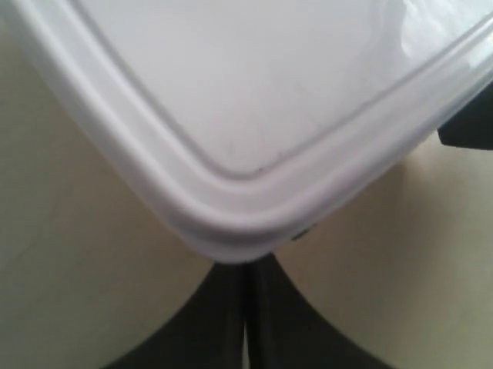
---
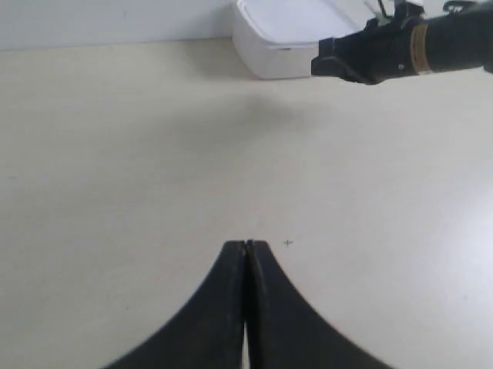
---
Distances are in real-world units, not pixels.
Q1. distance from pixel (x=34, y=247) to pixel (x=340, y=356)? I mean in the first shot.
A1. 4.4 inches

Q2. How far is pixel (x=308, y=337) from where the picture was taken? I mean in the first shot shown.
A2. 2.7 inches

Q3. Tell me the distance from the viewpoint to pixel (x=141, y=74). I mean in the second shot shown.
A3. 20.6 inches

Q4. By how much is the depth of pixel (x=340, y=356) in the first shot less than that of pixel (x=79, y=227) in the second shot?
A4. 11.4 inches

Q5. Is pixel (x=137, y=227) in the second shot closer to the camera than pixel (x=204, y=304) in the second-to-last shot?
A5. no

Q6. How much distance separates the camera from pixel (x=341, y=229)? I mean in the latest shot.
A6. 15.8 inches

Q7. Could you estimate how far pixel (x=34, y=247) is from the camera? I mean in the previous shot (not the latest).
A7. 5.1 inches

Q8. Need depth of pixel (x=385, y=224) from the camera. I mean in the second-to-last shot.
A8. 6.5 inches

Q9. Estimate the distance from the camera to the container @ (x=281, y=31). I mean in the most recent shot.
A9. 21.4 inches

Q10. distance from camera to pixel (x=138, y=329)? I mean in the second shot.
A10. 11.8 inches

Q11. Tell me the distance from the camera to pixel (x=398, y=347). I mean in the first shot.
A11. 5.9 inches

